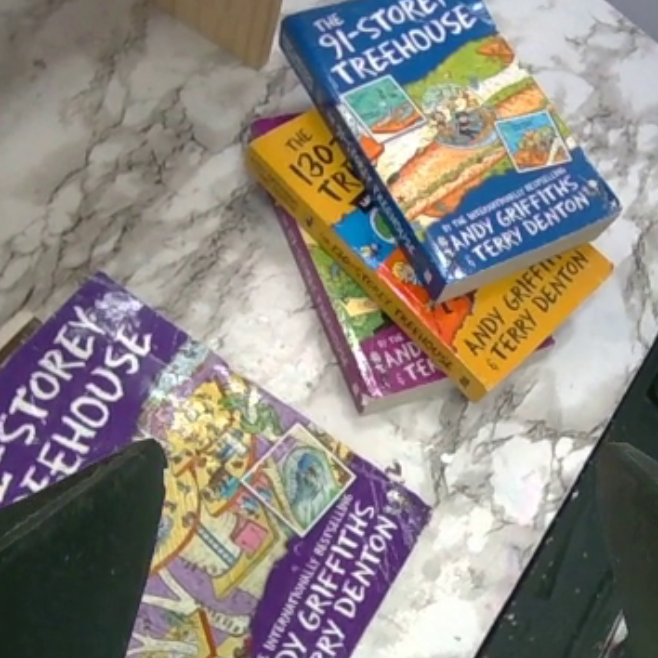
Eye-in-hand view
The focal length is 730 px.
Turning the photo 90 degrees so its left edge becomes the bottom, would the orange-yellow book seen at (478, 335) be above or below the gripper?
Above
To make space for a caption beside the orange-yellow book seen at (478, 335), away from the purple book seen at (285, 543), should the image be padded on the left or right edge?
Right
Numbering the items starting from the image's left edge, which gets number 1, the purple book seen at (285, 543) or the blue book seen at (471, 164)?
The purple book
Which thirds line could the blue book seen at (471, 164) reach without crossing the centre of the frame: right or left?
Right
